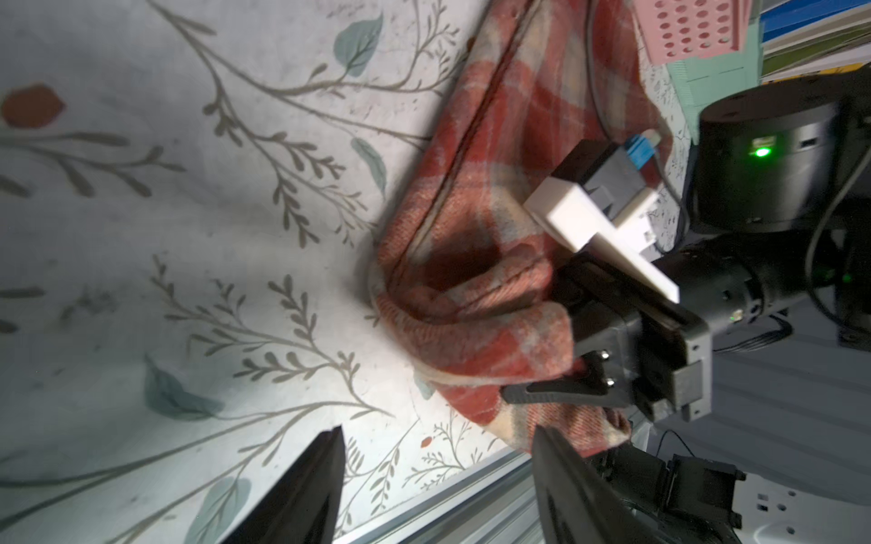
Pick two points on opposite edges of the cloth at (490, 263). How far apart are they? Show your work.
Real size ≈ 21.6 cm
Opposite edges: (472, 51), (507, 443)
Size in pixels = √((507 - 472)² + (443 - 51)²) = 394 px
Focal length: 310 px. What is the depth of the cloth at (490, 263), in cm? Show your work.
Distance from the camera = focal length · real size / size in pixels = 310 · 21.6 / 394 = 17.0 cm
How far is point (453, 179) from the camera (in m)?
0.150
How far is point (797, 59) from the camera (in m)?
0.444
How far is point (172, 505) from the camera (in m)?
0.099
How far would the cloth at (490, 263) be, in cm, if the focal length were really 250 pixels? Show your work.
Distance from the camera = focal length · real size / size in pixels = 250 · 21.6 / 394 = 13.7 cm
